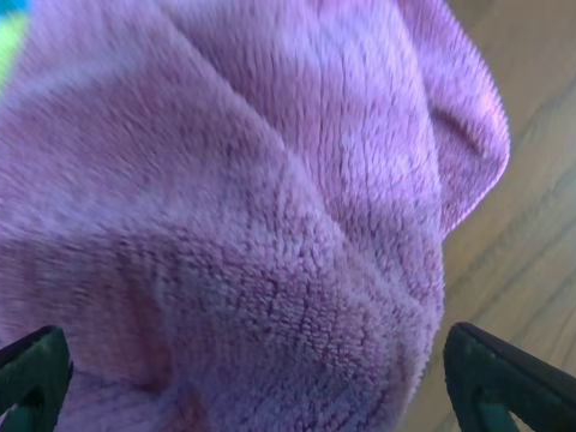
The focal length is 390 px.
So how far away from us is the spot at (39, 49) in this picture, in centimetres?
12.3 centimetres
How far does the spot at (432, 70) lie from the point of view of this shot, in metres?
0.148 metres
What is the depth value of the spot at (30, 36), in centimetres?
12.5 centimetres
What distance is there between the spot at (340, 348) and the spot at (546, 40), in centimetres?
17.7 centimetres
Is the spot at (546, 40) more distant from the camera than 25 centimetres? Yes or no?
No
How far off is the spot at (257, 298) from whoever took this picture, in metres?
0.107 metres
